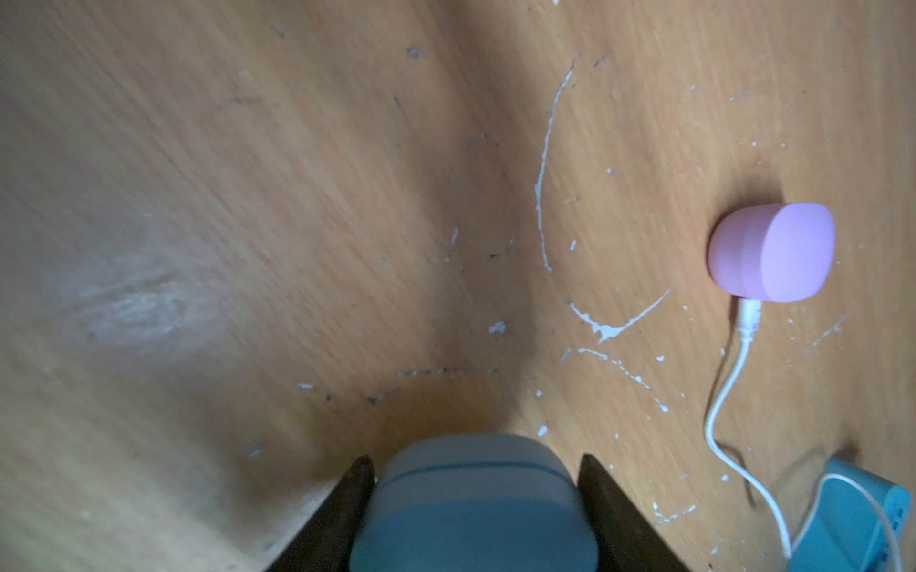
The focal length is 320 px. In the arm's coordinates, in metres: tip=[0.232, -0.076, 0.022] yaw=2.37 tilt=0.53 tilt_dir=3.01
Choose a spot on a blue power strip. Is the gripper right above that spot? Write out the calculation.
Blue power strip: at (844, 545)
Spot straight below the gripper: (469, 471)
Gap right in the image ≈ 0.266 m
Gap up in the image ≈ -0.127 m
Image right, in the arm's axes = (cos(yaw), sin(yaw)) = (cos(2.37), sin(2.37)) = (-0.717, 0.697)
Image up, in the arm's axes = (-sin(yaw), cos(yaw)) = (-0.697, -0.717)
Move = gap right × image right + gap up × image up = 0.266 × (-0.717, 0.697) + (-0.127) × (-0.697, -0.717) = (-0.102, 0.276) m
Target = tip + move = (0.232, -0.076) + (-0.102, 0.276) = (0.130, 0.200) m
Distance to move = √((-0.102)² + 0.276²) = 0.294 m
Lined up (within 0.02 m)? 0.294 ≥ 0.02, so no
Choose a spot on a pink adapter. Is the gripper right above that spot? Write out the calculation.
Pink adapter: at (771, 243)
Spot straight below the gripper: (469, 471)
Gap right in the image ≈ 0.130 m
Gap up in the image ≈ 0.061 m
Image right, in the arm's axes = (cos(yaw), sin(yaw)) = (cos(2.37), sin(2.37)) = (-0.717, 0.697)
Image up, in the arm's axes = (-sin(yaw), cos(yaw)) = (-0.697, -0.717)
Move = gap right × image right + gap up × image up = 0.130 × (-0.717, 0.697) + 0.061 × (-0.697, -0.717) = (-0.136, 0.047) m
Target = tip + move = (0.232, -0.076) + (-0.136, 0.047) = (0.096, -0.029) m
Distance to move = √((-0.136)² + 0.047²) = 0.144 m
Lined up (within 0.02 m)? 0.144 ≥ 0.02, so no
